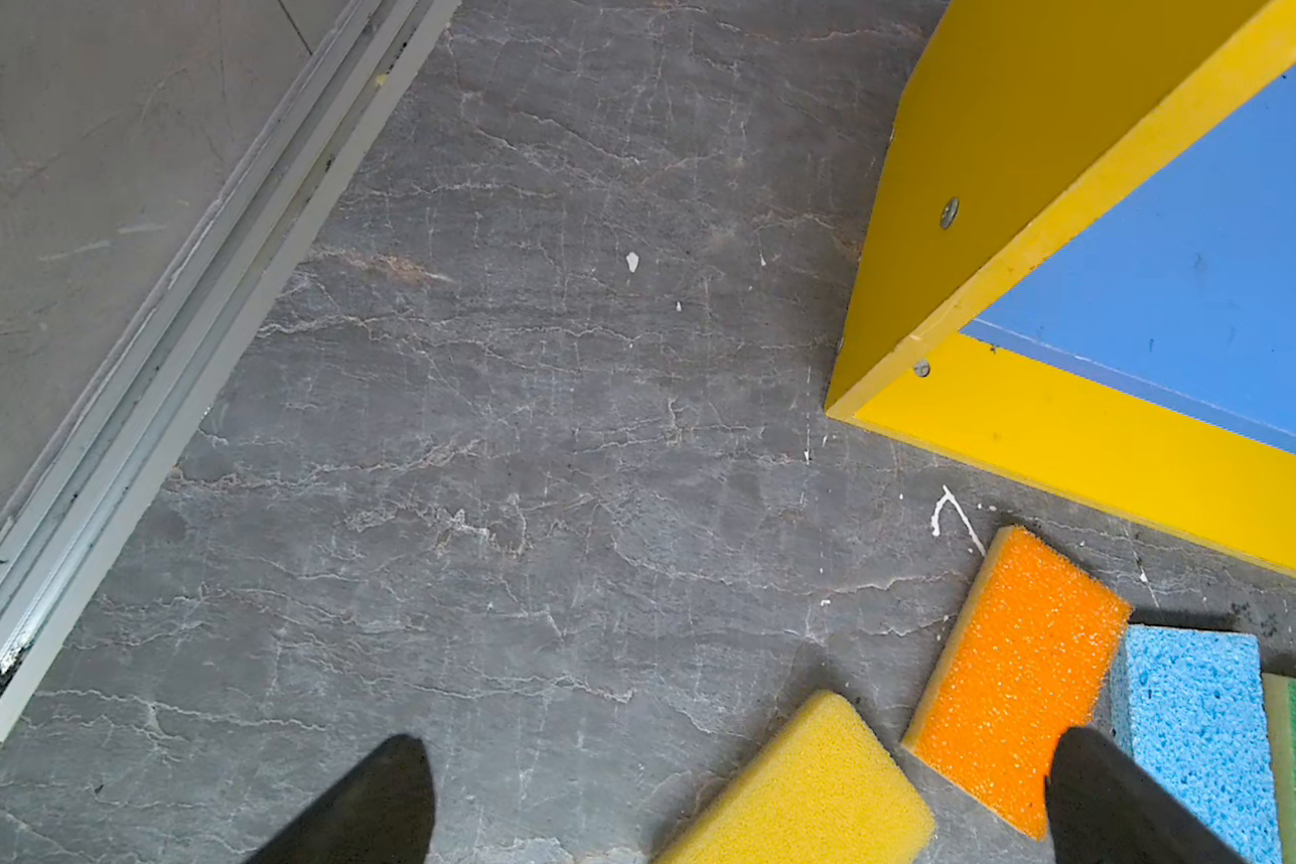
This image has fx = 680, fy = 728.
[request] Viewing this photo the right way up, on which side of the thick yellow sponge at (x=816, y=829) does the orange sponge at (x=1037, y=635) appear: right or left?
Options: right | left
[reply] right
[request] Which side edge of the image, left or right, would the orange sponge at (x=1037, y=635) reach first if pushed sideways along the shortest route out?
Options: left | right
[reply] right
[request] Suppose the picture is drawn on a screen starting at its bottom row. Which shows up first, the thick yellow sponge at (x=816, y=829) or the orange sponge at (x=1037, y=635)?
Options: the orange sponge | the thick yellow sponge
[reply] the thick yellow sponge
[request] With a gradient filter shading the upper part of the frame, which of the thick yellow sponge at (x=816, y=829) or the orange sponge at (x=1037, y=635) receives heavier shading?
Options: the orange sponge | the thick yellow sponge
[reply] the orange sponge
